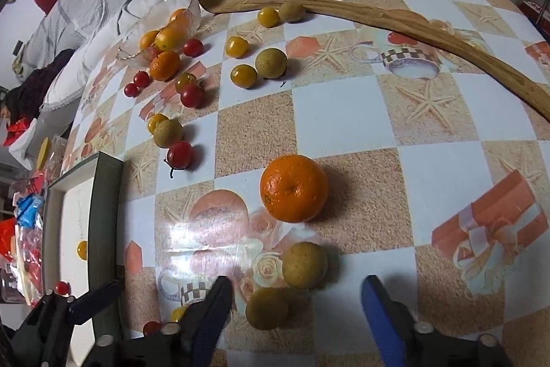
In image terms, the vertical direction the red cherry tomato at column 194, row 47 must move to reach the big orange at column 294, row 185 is down.
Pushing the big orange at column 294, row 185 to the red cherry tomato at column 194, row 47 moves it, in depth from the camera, farther
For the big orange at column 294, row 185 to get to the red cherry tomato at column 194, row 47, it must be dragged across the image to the left.
